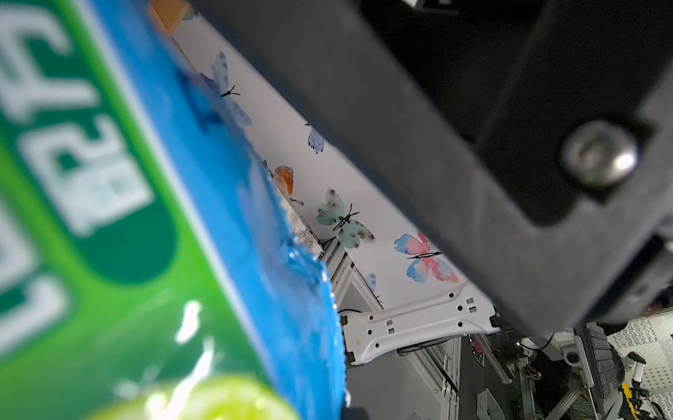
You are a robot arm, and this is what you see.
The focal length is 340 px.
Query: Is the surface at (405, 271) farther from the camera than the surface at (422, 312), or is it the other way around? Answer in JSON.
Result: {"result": "surface at (405, 271)"}
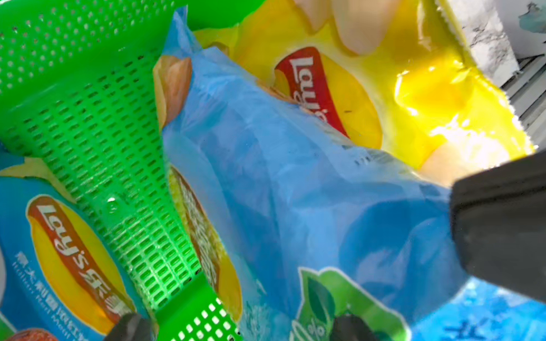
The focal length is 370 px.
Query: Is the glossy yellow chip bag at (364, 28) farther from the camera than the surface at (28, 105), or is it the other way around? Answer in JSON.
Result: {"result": "surface at (28, 105)"}
